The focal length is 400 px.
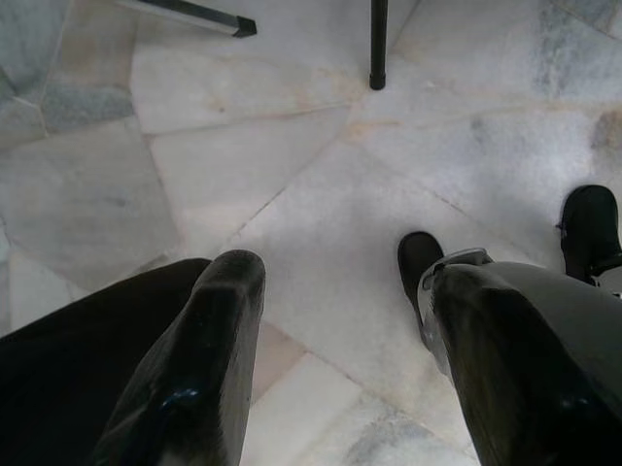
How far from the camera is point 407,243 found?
61.2cm

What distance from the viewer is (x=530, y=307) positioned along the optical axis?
7.1cm

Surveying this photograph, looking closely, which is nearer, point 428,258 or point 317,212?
point 428,258

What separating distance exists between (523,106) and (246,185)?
0.450 meters

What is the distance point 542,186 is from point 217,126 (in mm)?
523

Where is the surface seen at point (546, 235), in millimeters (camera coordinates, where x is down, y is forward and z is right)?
(5, 609, 360)

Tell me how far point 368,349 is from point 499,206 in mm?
306

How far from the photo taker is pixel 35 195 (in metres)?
0.709

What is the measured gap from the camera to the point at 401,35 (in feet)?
1.991

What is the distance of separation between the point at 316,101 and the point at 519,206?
0.357 meters

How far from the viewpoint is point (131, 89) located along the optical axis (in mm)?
661

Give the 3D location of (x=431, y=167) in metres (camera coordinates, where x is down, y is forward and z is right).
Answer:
(-0.101, 0.619, 0.183)

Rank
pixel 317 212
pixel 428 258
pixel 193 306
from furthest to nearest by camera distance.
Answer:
1. pixel 317 212
2. pixel 428 258
3. pixel 193 306

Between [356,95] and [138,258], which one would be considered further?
[138,258]

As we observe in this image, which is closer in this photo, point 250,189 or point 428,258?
point 428,258

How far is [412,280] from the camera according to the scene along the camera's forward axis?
581mm

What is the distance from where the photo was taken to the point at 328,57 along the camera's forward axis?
24.38 inches

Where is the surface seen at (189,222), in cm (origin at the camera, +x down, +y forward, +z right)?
(-1.6, 67.4, -21.3)

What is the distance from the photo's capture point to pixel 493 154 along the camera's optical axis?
1.996 feet

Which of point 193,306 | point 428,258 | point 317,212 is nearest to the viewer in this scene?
point 193,306

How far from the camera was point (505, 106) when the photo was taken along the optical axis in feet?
1.975

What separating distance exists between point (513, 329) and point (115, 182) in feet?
2.401

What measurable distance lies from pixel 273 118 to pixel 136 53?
25.6 cm
